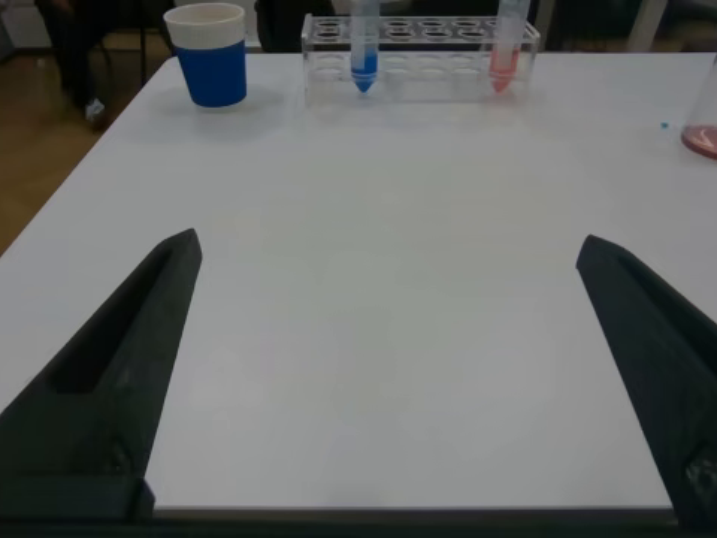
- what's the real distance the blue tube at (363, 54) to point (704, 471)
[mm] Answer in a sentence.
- From the blue tube at (363, 54) to point (704, 471) it is 475 mm.
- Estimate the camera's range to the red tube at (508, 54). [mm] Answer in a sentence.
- In camera coordinates, the red tube at (508, 54) has a depth of 491 mm.
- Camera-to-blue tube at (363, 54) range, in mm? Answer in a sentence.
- Looking through the camera, the blue tube at (363, 54) is about 483 mm away.
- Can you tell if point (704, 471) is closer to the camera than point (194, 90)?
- Yep
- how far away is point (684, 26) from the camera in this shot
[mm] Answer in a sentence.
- Point (684, 26) appears at a camera distance of 3075 mm.
